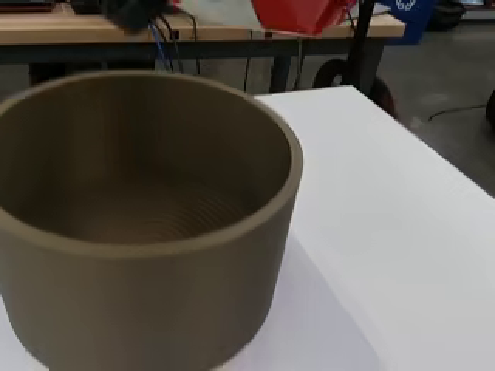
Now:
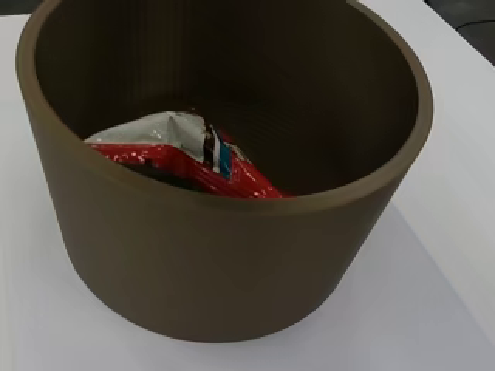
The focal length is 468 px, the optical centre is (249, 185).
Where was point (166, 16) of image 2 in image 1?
[105, 110]
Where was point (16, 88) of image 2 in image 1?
out of view
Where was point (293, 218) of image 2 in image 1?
[175, 258]
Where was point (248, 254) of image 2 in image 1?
[145, 293]
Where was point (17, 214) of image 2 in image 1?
out of view
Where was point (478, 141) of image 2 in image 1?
[407, 206]
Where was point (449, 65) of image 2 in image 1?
[383, 142]
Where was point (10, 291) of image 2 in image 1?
out of view
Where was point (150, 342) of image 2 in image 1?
out of view
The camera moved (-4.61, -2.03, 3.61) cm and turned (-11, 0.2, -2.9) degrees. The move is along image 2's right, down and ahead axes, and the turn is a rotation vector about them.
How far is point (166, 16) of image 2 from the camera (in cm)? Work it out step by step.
Match in image 1: (105, 110)
Lens distortion: small
Without the rotation = (105, 110) rotated by (11, -0.2, 2.9) degrees = (102, 6)
Shift in x = 102 - 166 = -64 px
Pixels from centre = 102 - 249 = -147 px
Depth = (focal length · move right - pixels from centre · move ahead) / shift = (468 · (-4.61) - (-147) · 3.61) / (-64) = (-2157.48 - (-530.67)) / (-64) = -1626.81 / (-64) = 25.4 cm
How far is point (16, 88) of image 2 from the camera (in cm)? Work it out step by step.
Match in image 1: out of view, so can't triangulate
Estimated depth ≈ 37.5 cm
